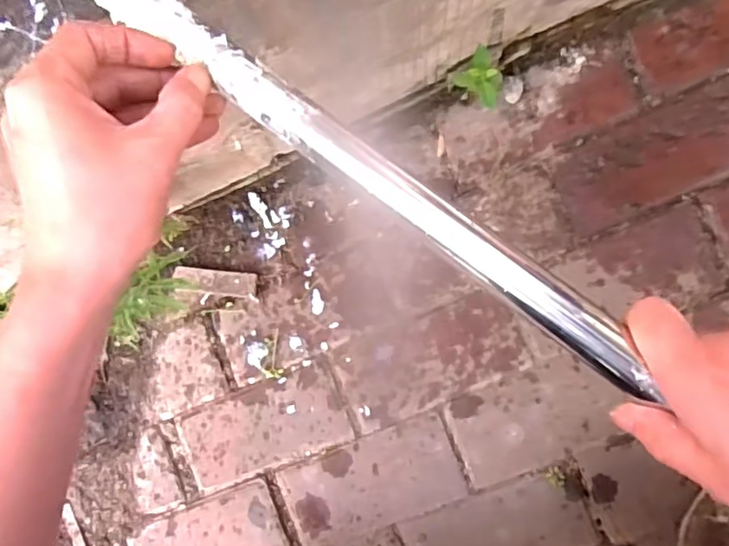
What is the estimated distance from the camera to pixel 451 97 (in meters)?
0.685

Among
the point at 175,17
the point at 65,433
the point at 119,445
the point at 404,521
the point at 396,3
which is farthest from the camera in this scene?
the point at 119,445

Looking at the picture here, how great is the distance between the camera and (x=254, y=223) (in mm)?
705

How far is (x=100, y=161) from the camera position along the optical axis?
28.3cm

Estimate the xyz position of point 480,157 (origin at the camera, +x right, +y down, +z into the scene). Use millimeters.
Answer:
(124, -121, 678)

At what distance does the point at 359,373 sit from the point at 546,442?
214mm

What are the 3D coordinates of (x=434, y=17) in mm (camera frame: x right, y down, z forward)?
(57, -208, 537)

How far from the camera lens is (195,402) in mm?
693

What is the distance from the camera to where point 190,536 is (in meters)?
0.673

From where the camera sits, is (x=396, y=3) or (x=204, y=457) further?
(x=204, y=457)

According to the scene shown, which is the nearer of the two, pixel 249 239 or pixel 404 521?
pixel 404 521

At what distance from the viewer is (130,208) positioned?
286mm

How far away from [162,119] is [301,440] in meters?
0.447

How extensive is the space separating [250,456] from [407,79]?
17.20 inches

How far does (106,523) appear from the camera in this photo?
2.287 ft

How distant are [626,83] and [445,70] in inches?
7.63

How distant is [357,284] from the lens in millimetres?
687

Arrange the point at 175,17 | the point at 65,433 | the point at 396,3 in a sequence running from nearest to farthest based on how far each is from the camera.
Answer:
the point at 65,433
the point at 175,17
the point at 396,3

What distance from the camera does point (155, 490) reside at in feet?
2.242

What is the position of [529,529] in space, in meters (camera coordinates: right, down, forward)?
(0.176, 0.275, 0.618)

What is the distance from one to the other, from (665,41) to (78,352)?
2.163ft

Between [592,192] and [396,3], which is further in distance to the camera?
[592,192]

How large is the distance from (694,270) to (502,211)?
0.201 m
